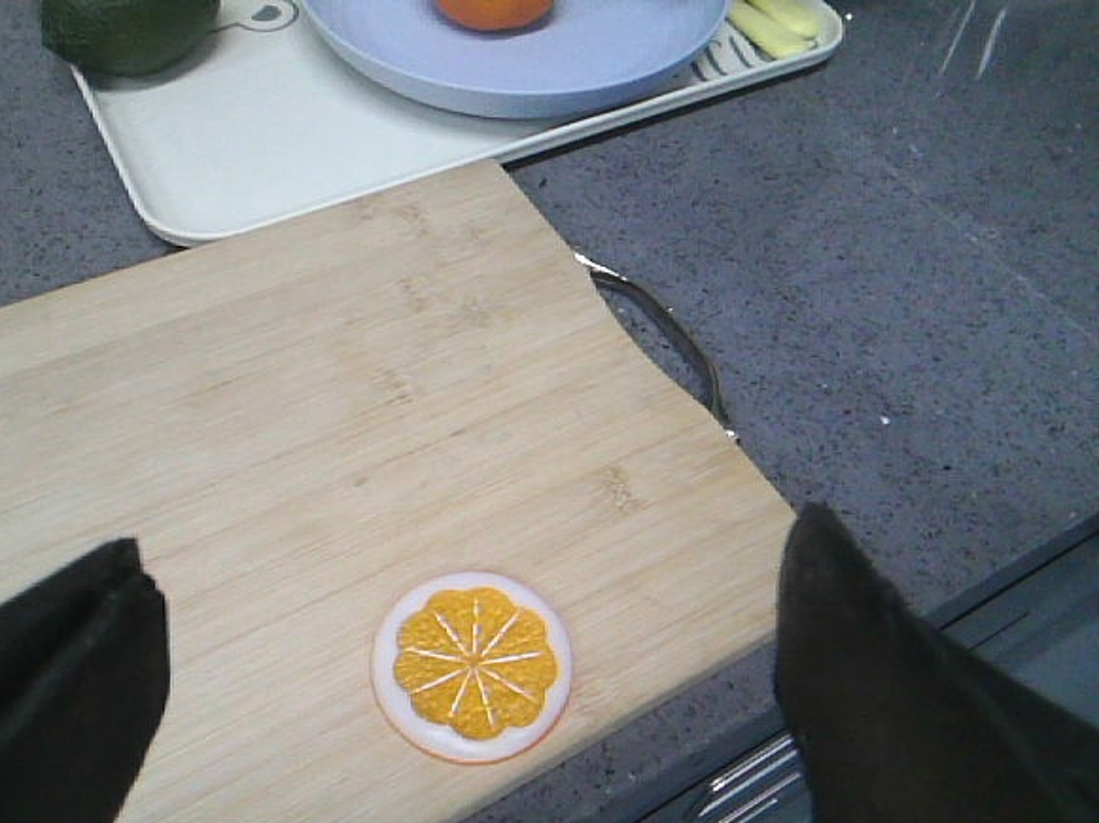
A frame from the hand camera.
the orange slice at (471, 663) width estimate	2.3 in.
the orange slice at (471, 663)/the cutting board at (269, 456) closer to camera	The orange slice.
